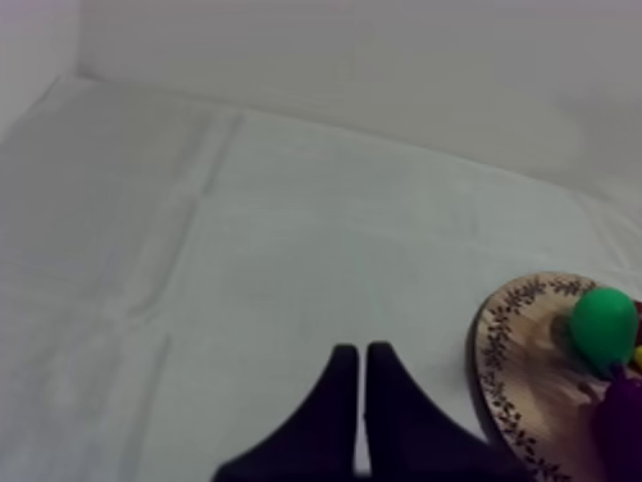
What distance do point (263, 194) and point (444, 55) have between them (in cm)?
32.7

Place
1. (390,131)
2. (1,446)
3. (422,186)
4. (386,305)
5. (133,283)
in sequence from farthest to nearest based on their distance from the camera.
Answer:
(390,131), (422,186), (386,305), (133,283), (1,446)

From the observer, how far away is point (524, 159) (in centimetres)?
70.0

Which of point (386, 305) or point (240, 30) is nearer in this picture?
point (386, 305)

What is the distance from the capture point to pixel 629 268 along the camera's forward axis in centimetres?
58.0

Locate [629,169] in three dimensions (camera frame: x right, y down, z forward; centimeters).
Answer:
(51.1, -12.0, 70.2)

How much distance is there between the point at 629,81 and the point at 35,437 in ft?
2.74

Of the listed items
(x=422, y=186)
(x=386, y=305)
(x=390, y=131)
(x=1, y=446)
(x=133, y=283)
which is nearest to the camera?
(x=1, y=446)

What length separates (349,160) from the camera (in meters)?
0.61

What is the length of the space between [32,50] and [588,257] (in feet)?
2.47

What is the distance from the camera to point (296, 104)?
0.67 m

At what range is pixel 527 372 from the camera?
377mm

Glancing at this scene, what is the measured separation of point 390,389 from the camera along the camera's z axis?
0.09 meters

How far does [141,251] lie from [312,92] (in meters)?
0.36

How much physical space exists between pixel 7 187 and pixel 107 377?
26.0cm

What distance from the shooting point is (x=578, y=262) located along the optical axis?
55.9 centimetres

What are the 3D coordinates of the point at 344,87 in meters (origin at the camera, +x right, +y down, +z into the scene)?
(0.030, -0.210, 0.657)

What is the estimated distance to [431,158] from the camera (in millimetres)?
671

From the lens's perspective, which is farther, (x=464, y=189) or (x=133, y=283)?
(x=464, y=189)

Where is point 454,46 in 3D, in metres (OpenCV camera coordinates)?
(0.179, -0.266, 0.623)

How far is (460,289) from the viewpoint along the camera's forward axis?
0.46 metres

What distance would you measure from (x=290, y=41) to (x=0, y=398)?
1.782 ft
